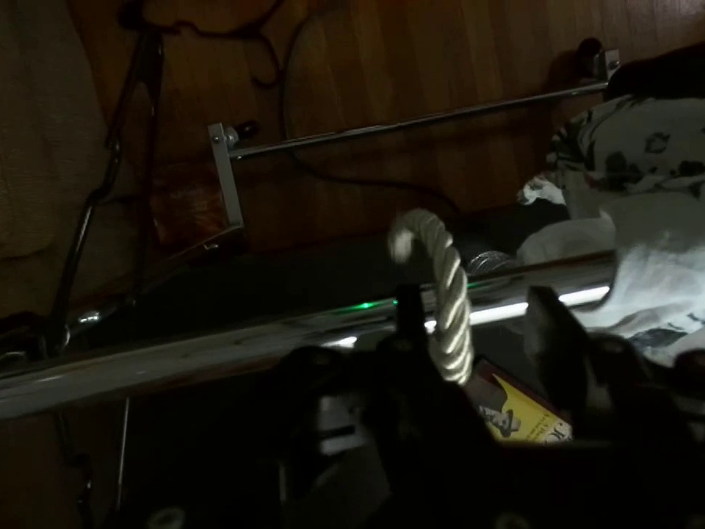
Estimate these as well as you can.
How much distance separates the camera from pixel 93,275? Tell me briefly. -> I'd say 81.7 cm.
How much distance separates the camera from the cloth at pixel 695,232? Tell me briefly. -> I'd say 21.5 cm.
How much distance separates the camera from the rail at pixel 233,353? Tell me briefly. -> I'd say 21.6 cm.
